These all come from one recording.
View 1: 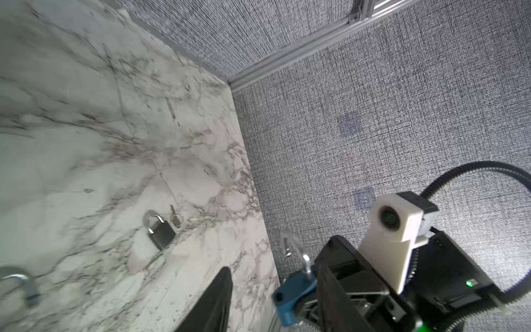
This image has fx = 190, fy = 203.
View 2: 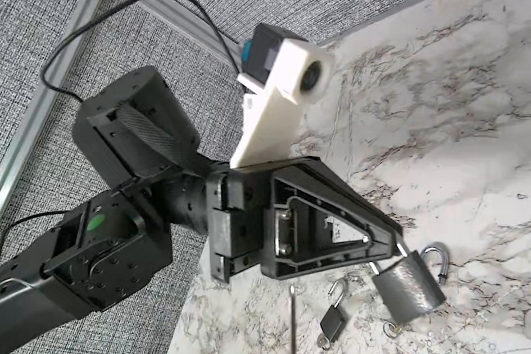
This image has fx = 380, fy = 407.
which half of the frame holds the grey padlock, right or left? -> right
